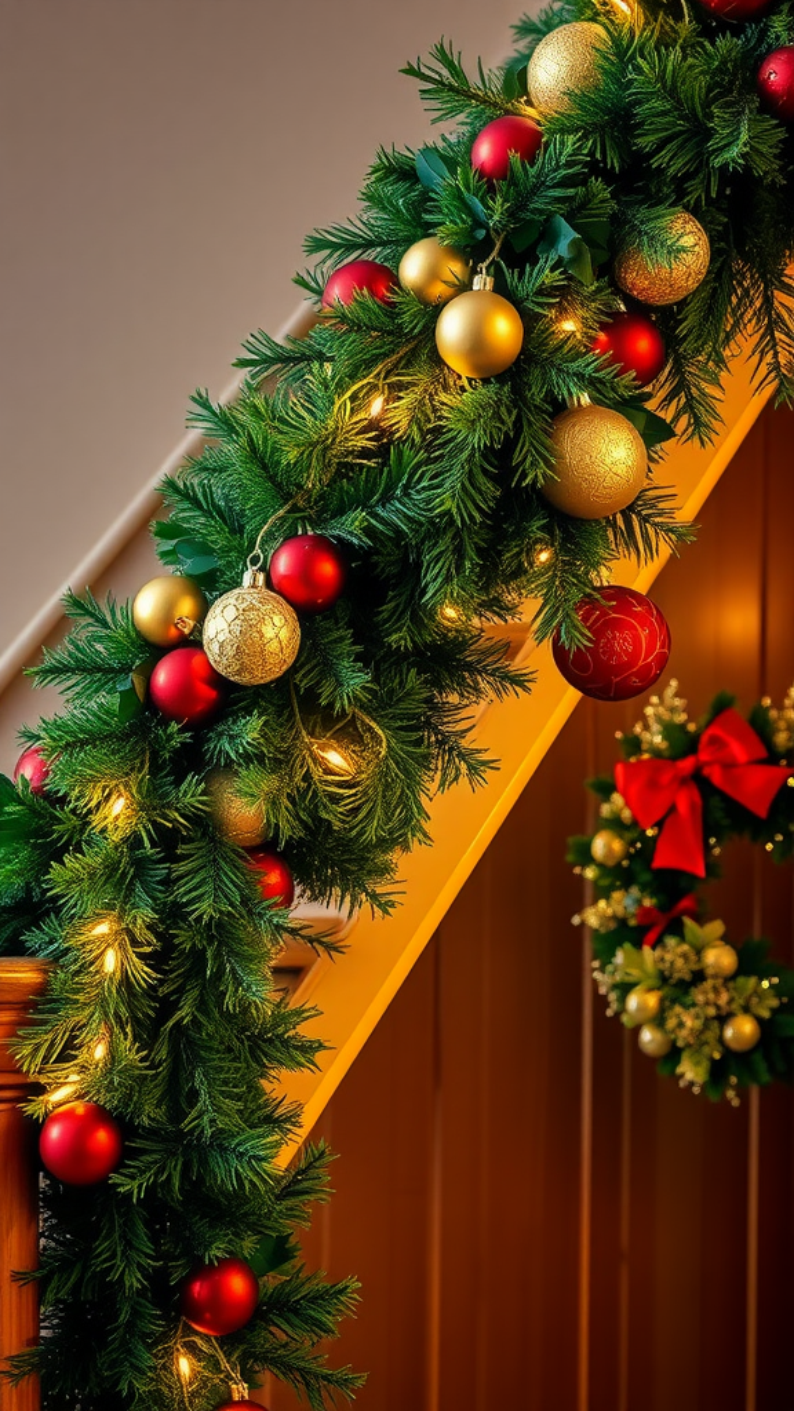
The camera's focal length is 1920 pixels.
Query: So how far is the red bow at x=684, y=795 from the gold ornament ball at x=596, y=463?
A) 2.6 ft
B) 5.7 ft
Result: A
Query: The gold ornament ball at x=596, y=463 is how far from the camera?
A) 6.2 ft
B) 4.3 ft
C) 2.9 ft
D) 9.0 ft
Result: B
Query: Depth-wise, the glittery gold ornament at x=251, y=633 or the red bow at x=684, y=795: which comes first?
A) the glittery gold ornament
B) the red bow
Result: A
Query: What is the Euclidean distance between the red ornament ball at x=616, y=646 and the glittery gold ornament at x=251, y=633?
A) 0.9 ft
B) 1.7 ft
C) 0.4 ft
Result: A
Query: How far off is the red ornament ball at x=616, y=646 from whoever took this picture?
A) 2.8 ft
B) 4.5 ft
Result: B
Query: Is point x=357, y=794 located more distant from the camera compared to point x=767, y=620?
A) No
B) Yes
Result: A
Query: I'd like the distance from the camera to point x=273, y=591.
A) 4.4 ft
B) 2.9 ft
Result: A
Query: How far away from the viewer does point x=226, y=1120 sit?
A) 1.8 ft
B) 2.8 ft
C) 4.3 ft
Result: C
